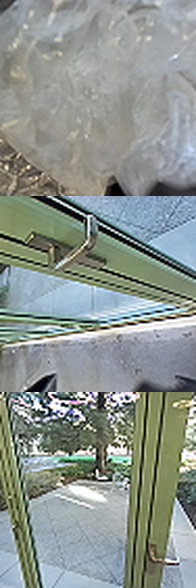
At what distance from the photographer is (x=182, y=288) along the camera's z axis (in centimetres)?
72.4

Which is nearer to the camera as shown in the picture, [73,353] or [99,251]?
[99,251]

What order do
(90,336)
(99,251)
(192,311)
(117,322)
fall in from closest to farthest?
1. (99,251)
2. (192,311)
3. (117,322)
4. (90,336)

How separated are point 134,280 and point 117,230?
0.223 metres

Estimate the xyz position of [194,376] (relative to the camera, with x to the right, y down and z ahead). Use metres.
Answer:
(0.569, 0.486, 1.128)

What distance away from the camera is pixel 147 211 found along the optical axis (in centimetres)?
140.9

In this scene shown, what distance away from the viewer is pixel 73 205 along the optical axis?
0.340m

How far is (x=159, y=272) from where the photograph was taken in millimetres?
555

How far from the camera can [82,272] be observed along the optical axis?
505 millimetres

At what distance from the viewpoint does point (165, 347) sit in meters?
1.301

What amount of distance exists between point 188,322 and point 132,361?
53.3 cm

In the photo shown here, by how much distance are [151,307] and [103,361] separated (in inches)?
27.42

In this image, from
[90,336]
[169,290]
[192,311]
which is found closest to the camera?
[169,290]

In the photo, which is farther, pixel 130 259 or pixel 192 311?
pixel 192 311

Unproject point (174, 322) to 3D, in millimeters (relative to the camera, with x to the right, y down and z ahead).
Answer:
(513, 191, 1293)

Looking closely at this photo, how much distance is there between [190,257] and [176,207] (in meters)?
0.412

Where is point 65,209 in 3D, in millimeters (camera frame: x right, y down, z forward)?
(-57, -149, 330)

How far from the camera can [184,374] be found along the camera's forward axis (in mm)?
1173

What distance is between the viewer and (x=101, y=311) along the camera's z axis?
1.880 meters

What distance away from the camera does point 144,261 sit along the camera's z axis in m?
0.486

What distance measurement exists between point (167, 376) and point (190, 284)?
817mm

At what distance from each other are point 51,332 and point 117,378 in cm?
108.1
